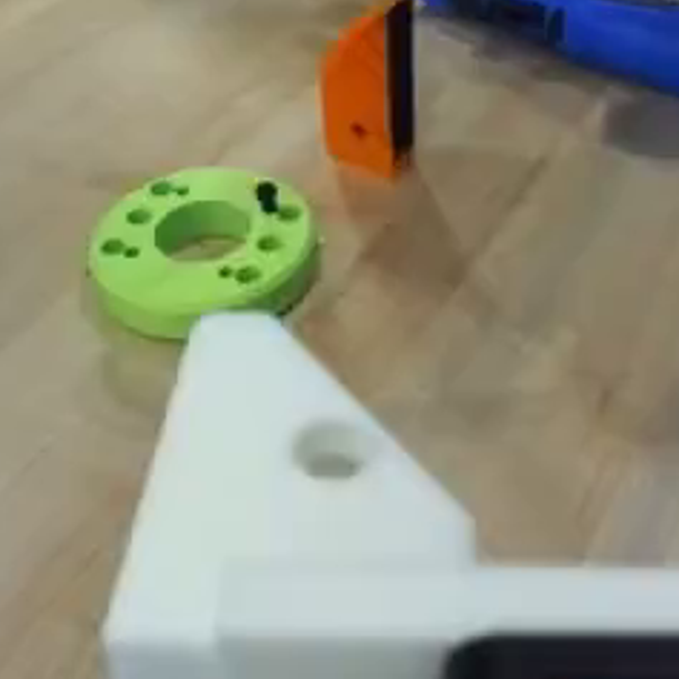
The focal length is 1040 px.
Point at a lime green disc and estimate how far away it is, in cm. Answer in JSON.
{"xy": [204, 242], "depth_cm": 43.8}
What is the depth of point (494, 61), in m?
0.565
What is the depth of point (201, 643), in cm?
13.0
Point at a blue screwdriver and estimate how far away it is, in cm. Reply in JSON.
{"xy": [657, 41], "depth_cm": 51.6}
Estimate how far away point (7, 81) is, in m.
0.539
